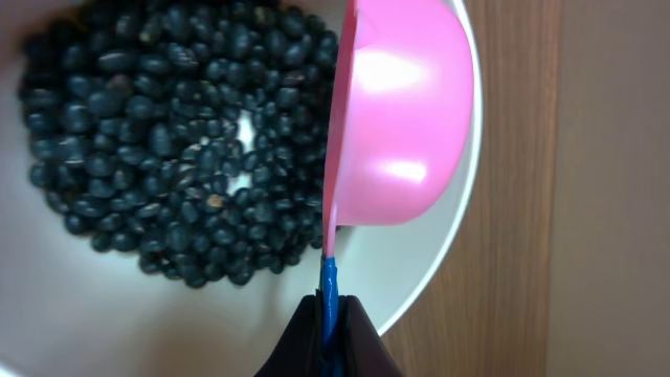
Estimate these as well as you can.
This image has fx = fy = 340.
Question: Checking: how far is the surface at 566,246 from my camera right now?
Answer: Somewhere near 14.8 in.

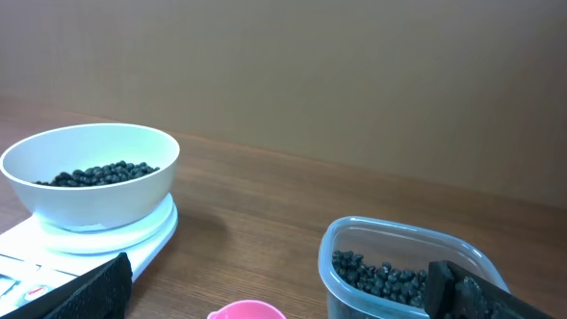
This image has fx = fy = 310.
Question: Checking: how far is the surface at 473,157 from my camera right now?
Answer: Somewhere near 22.0 in.

